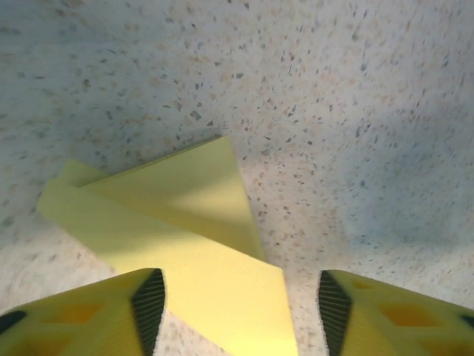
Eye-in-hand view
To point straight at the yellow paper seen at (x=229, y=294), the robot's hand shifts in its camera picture down.
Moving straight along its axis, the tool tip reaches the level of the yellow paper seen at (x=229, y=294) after 3.1 cm.
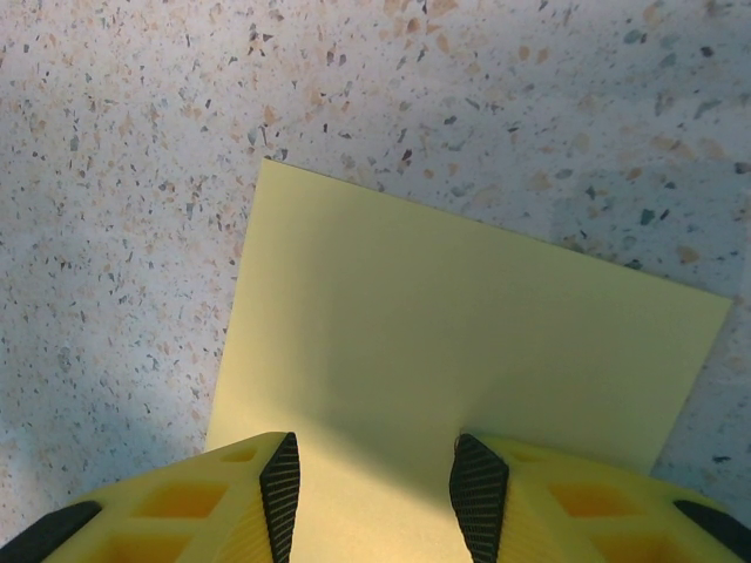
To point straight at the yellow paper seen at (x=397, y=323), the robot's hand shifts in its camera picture up.
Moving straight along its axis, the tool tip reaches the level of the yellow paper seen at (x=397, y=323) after 1.4 cm.
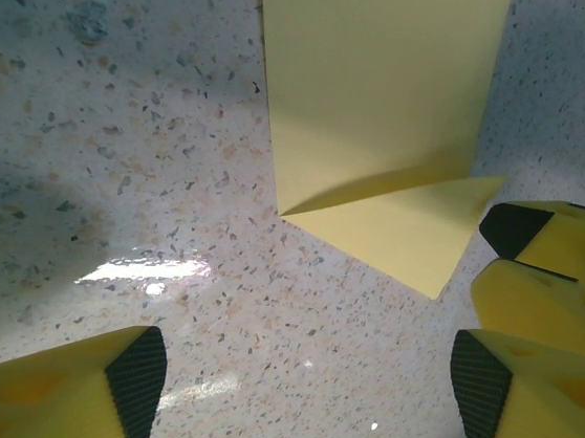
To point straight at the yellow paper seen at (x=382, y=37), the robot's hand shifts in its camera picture up.
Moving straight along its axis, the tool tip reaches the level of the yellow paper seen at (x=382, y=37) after 7.5 cm.
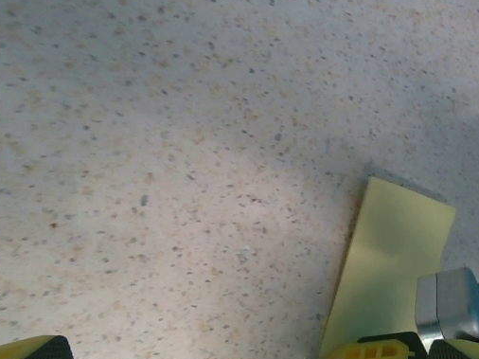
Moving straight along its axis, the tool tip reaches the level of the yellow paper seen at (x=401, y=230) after 17.4 cm.
